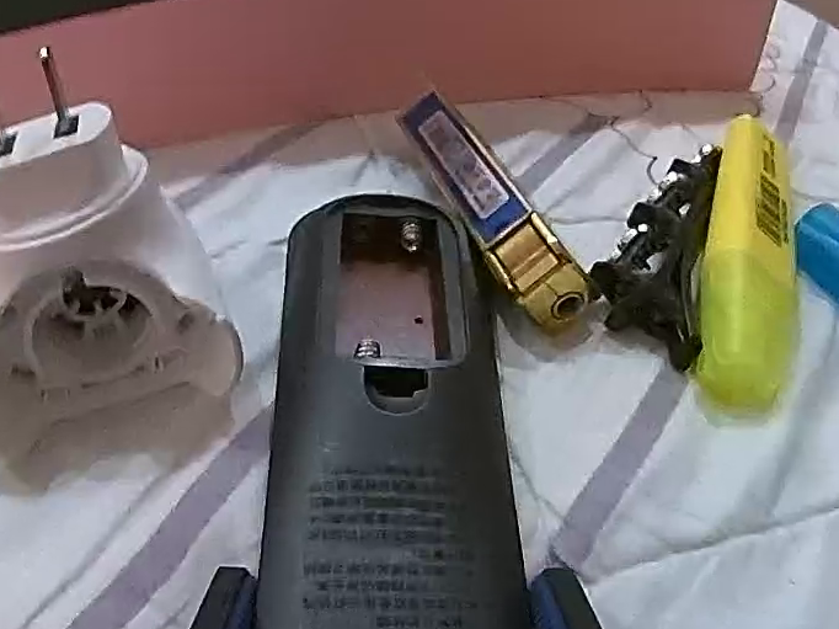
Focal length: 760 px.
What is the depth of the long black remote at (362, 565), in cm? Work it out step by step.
Actual span ≈ 4.0 cm
Edges: (257, 578), (520, 546)
Span in the image = √((520 - 257)² + (578 - 546)²) = 265 px
Depth = focal length · actual span / span in the image = 760 · 4.0 / 265 = 11.5 cm
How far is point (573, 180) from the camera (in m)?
0.206
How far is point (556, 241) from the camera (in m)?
0.162
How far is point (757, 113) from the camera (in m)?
0.245
